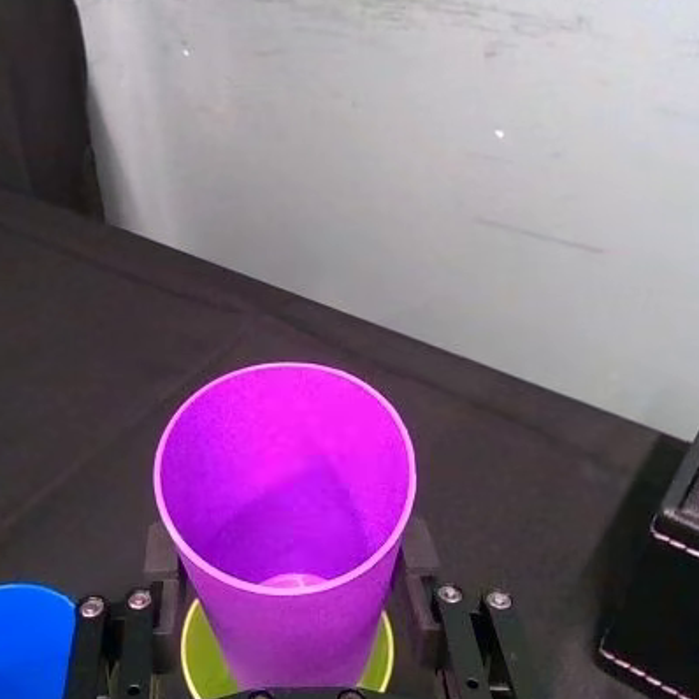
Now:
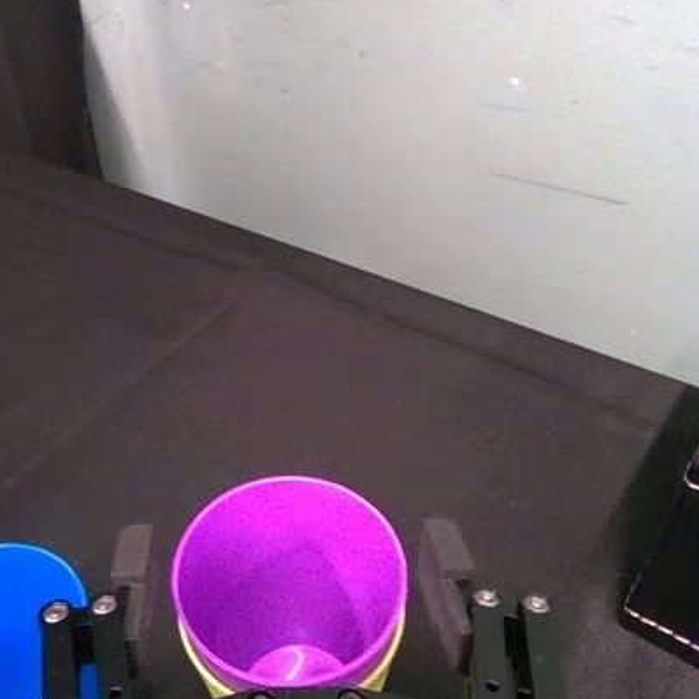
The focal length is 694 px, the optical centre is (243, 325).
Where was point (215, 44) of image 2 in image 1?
[212, 90]
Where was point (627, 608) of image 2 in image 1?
[603, 650]
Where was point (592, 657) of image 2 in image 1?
[569, 697]
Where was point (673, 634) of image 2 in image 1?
[645, 676]
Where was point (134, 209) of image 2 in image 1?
[133, 251]
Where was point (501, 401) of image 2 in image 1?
[485, 446]
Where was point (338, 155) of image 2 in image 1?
[330, 199]
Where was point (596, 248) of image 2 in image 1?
[578, 294]
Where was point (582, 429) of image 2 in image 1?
[561, 475]
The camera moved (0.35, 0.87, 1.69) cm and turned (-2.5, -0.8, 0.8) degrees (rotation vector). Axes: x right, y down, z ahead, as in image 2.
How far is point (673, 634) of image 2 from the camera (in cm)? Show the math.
Same point in image 1: (645, 676)
Lens distortion: small
With the camera's turn undone = (645, 676) rotated by (2.5, 0.8, -0.8) degrees = (654, 636)
Parallax in x = 654 − 673 = -19 px
Pixels from centre = 654 − 243 = 411 px
Depth = (focal length × move right − pixels from centre × move ahead) ÷ parallax = (694 × 0.35 − 411 × 1.69) ÷ (-19) = (242.9 − 694.59) ÷ (-19) = -451.69 ÷ (-19) = 23.8 cm
